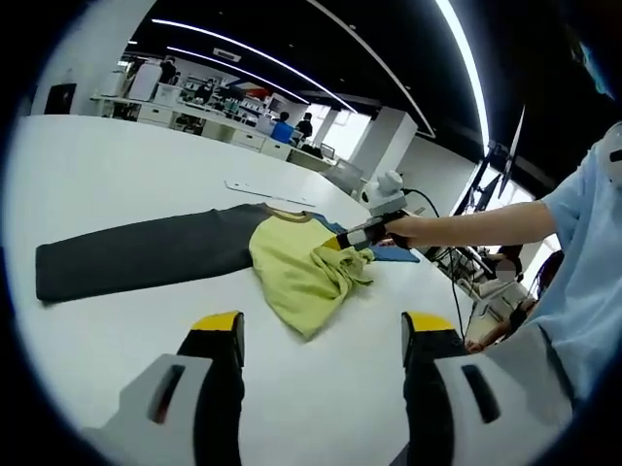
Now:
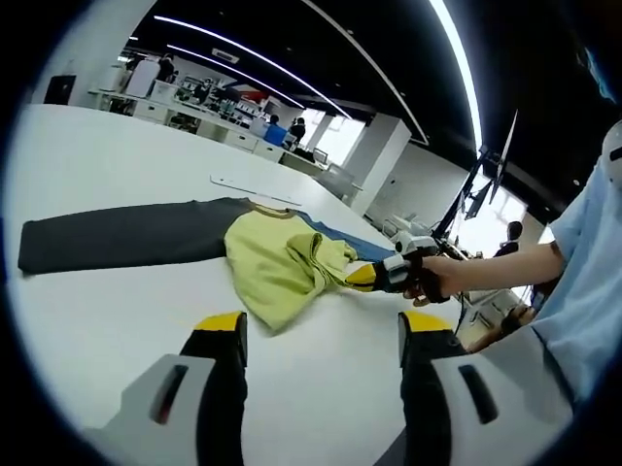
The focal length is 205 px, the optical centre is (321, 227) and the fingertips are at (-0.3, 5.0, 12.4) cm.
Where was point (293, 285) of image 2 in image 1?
[320, 292]
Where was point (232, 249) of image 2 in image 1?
[258, 259]
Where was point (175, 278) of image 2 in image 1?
[203, 293]
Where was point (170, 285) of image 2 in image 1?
[201, 302]
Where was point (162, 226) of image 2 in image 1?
[185, 240]
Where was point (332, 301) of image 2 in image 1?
[357, 305]
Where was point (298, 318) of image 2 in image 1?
[327, 325]
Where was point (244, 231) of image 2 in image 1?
[267, 240]
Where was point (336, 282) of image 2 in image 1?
[357, 285]
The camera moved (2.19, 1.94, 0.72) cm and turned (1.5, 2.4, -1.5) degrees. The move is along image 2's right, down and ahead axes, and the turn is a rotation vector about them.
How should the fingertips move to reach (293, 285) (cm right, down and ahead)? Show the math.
Match in image 1: (320, 292)
Lens distortion: small
Without the rotation = (320, 292) rotated by (-1.5, -2.4, 1.5) degrees = (310, 298)
Shift in x = 310 - 293 = 17 px
Pixels from centre = 310 - 321 = -11 px
Depth = (focal length · move right - pixels from centre · move ahead) / shift = (205 · 2.19 - (-11) · 0.72) / 17 = (448.95 - (-7.92)) / 17 = 456.87 / 17 = 26.9 cm
Right of the camera ≈ -3.8 cm
Down from the camera ≈ 8.0 cm
Offset = (right, down, depth) - fingertips = (-3.8, 8.0, 26.9) - (-0.3, 5.0, 12.4) = (-3.5, 3.0, 14.5) cm
Between the fingers? no
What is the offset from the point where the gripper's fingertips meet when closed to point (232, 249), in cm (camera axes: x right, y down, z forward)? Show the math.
Match in image 1: (258, 259)
Lens distortion: too large to triangulate
Depth by eye ≈ 26.5 cm
Right of the camera ≈ -12.3 cm
Down from the camera ≈ 3.0 cm
Offset = (right, down, depth) - fingertips = (-12.3, 3.0, 26.5) - (-0.3, 5.0, 12.4) = (-12.0, -2.0, 14.1) cm
Between the fingers? no
